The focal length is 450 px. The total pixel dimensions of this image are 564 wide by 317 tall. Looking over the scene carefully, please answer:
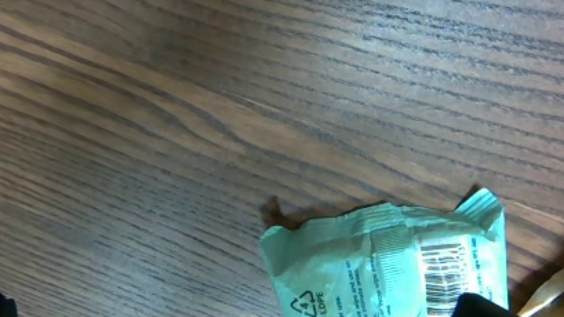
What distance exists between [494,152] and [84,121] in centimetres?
14.7

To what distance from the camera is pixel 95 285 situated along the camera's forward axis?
0.179m

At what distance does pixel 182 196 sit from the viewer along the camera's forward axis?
168 mm

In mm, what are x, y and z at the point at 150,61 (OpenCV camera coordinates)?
(-46, -34, 154)

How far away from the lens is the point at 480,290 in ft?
0.518

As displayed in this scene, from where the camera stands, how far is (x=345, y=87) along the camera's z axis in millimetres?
158

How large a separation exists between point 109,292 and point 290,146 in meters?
0.098

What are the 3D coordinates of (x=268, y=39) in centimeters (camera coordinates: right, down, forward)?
(-0.5, -4.1, 15.3)

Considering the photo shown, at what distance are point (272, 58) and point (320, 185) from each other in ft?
0.162

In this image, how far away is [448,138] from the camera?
164 mm

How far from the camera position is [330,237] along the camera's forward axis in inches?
6.40

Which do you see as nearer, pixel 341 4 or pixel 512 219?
pixel 341 4

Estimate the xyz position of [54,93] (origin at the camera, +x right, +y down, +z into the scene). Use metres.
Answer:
(-0.084, -0.024, 0.156)

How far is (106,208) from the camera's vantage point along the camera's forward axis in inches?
6.67

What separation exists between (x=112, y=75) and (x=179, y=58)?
0.084 feet

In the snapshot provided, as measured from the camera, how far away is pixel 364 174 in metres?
0.167

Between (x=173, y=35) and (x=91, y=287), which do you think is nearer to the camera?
(x=173, y=35)

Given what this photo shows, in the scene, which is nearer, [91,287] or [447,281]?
[447,281]

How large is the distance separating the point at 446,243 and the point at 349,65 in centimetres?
6.9

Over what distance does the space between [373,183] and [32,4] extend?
0.451 feet

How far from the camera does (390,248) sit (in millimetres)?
158
